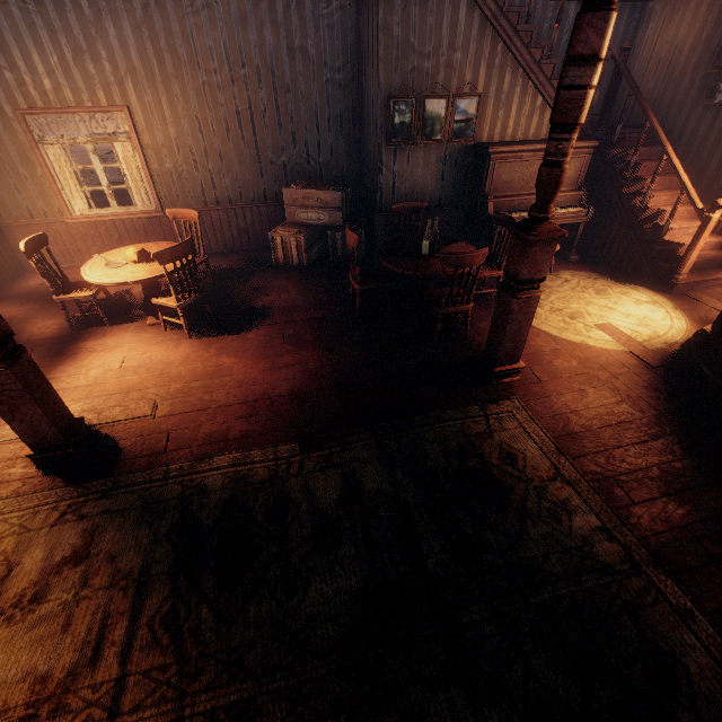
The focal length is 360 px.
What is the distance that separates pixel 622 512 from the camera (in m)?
2.82

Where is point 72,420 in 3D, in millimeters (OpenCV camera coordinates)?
(-2665, 548, 3338)

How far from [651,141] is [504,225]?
13.6 feet

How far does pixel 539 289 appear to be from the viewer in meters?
3.45

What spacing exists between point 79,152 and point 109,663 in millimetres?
34114

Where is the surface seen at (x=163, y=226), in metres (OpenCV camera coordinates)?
(-3.75, -2.55, 6.84)

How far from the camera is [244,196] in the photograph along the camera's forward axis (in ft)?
22.7

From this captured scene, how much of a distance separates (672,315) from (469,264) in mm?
3409

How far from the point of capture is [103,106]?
5.62 metres

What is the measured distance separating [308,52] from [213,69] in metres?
1.54

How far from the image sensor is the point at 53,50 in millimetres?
5207

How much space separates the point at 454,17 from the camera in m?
5.05

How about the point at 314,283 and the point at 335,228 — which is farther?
the point at 335,228

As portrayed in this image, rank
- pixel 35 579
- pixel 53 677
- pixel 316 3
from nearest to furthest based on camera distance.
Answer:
pixel 53 677 < pixel 35 579 < pixel 316 3

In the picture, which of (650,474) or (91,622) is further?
(650,474)

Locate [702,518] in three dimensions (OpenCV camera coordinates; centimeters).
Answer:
(263, 121, 278)

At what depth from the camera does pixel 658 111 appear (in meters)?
6.63

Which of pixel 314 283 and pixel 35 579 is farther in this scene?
pixel 314 283

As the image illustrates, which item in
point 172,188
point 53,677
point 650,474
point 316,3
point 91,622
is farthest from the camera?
point 172,188

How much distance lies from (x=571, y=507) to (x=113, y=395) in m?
4.60

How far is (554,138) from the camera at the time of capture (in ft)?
8.98

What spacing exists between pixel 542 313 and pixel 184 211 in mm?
5511

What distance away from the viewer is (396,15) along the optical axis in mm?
4891
